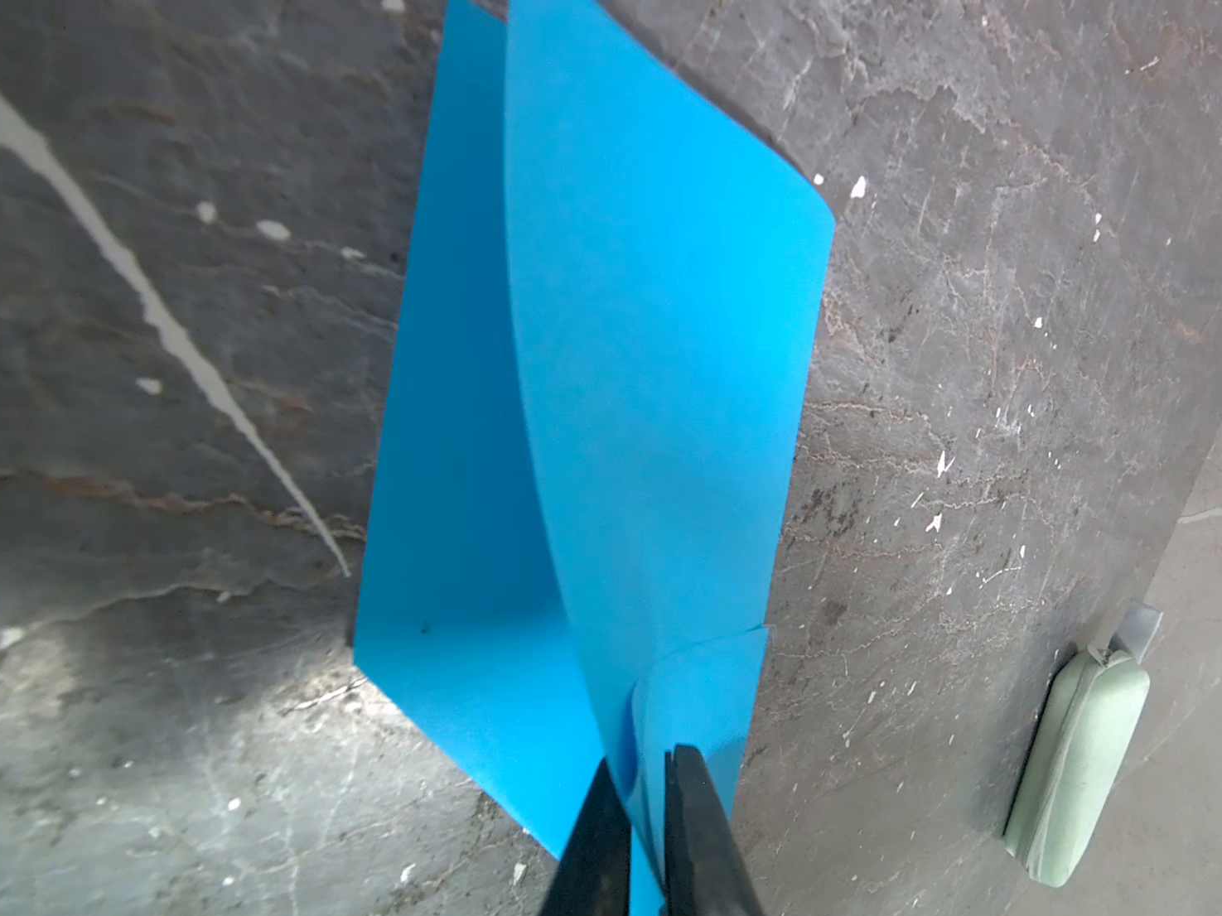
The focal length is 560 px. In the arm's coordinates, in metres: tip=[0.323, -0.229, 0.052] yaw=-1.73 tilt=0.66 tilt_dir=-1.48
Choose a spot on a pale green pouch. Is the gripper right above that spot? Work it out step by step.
Pale green pouch: at (1096, 691)
Spot straight below the gripper: (637, 783)
Error right in the image ~ 0.404 m
Error up in the image ~ -0.184 m (measured parallel to the ground, though from here the point appears above the landing spot)
Image right, in the arm's axes = (cos(yaw), sin(yaw)) = (cos(-1.73), sin(-1.73)) = (-0.159, -0.987)
Image up, in the arm's axes = (-sin(yaw), cos(yaw)) = (0.987, -0.159)
Move = error right * image right + error up * image up = 0.404 * (-0.159, -0.987) + (-0.184) * (0.987, -0.159) = (-0.246, -0.369) m
Goal = tip + move = (0.323, -0.229) + (-0.246, -0.369) = (0.077, -0.598) m
Distance to move = sqrt((-0.246)**2 + (-0.369)**2) = 0.443 m
Lined up (within 0.02 m)? 0.443 >= 0.02, so no
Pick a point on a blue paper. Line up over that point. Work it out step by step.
Blue paper: at (621, 250)
Spot straight below the gripper: (637, 783)
Error right in the image ~ 0.019 m (measured parallel to the ground, though from here the point appears left of the landing spot)
Error up in the image ~ 0.081 m
Image right, in the arm's axes = (cos(yaw), sin(yaw)) = (cos(-1.73), sin(-1.73)) = (-0.159, -0.987)
Image up, in the arm's axes = (-sin(yaw), cos(yaw)) = (0.987, -0.159)
Move = error right * image right + error up * image up = 0.019 * (-0.159, -0.987) + 0.081 * (0.987, -0.159) = (0.077, -0.032) m
Goal = tip + move = (0.323, -0.229) + (0.077, -0.032) = (0.400, -0.261) m
Distance to move = sqrt(0.077**2 + (-0.032)**2) = 0.083 m
Lined up before moving (within 0.02 m)? 0.083 >= 0.02, so no
